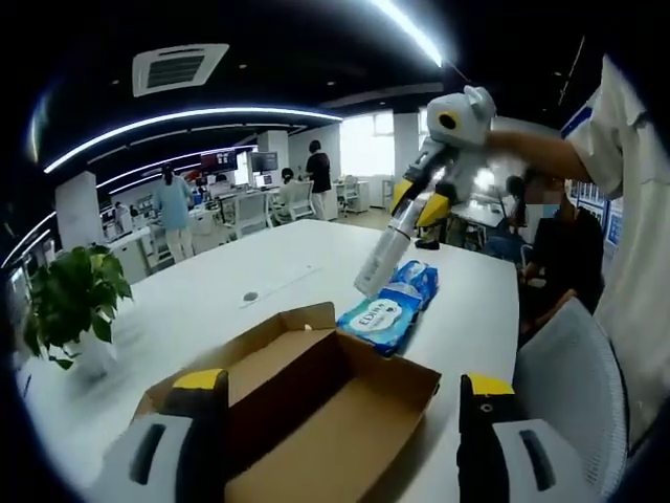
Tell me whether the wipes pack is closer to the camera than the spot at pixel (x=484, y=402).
No
